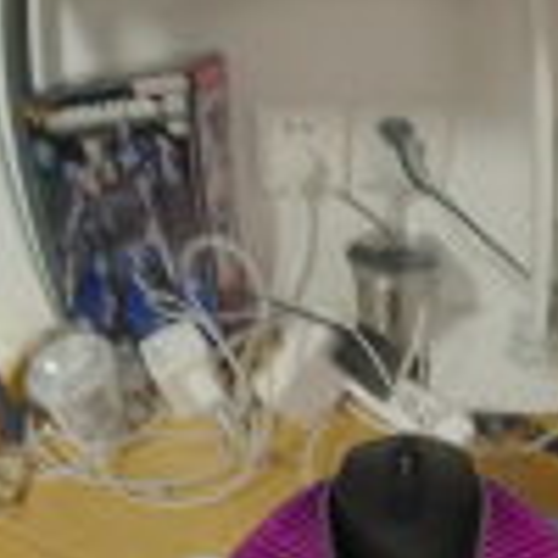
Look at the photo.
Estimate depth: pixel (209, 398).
approx. 16.8 inches
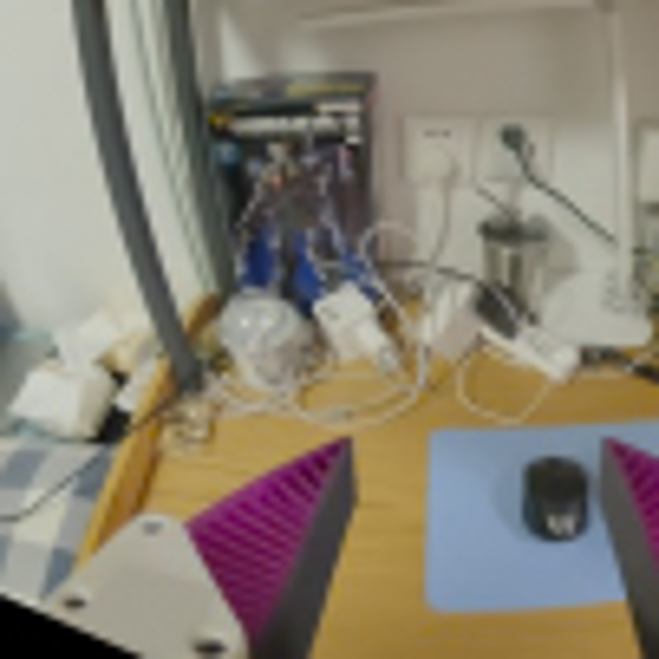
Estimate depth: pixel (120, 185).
approx. 20.3 inches
